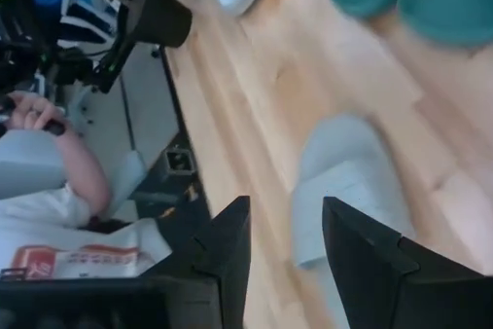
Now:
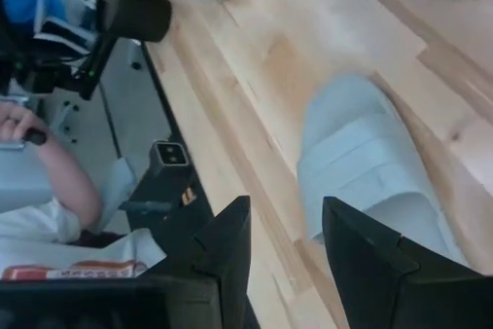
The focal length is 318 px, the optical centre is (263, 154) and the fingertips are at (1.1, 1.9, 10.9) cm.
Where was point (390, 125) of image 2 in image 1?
[380, 167]
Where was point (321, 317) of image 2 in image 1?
out of view
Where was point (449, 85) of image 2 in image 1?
[439, 135]
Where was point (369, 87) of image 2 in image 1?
[365, 128]
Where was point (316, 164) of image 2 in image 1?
[310, 197]
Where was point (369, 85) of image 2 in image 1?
[365, 126]
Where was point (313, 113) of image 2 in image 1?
[313, 143]
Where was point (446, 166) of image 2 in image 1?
[428, 211]
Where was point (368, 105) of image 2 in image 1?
[361, 146]
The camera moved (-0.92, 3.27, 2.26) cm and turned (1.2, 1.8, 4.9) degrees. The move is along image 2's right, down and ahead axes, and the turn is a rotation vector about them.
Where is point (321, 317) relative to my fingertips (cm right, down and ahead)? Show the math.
Same point in image 1: out of view, so can't triangulate
Depth ~ 30.8 cm
Right of the camera ~ 5.7 cm
Down from the camera ~ 16.0 cm
Offset = (right, down, depth) - fingertips = (5.7, 16.0, 30.8) - (1.1, 1.9, 10.9) = (4.6, 14.1, 19.9) cm
Would the fingertips close on that exact spot? no
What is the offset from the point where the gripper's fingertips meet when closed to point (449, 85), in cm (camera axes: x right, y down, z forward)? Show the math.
Same point in image 1: (439, 135)
Lens distortion: small
Without the rotation = (439, 135) rotated by (-1.2, -1.8, -4.9) degrees = (424, 128)
Disparity in y = 128 - 85 = 43 px
Pixels from centre = 128 - 154 = -26 px
Depth = (focal length * move down - pixels from centre * move ahead) / disparity = (318 * 3.27 - (-26) * 2.26) / 43 = (1039.86 - (-58.76)) / 43 = 1098.62 / 43 = 25.5 cm
Right of the camera ~ 15.1 cm
Down from the camera ~ -5.6 cm
Offset = (right, down, depth) - fingertips = (15.1, -5.6, 25.5) - (1.1, 1.9, 10.9) = (14.0, -7.5, 14.6) cm
Would the fingertips close on that exact spot? no
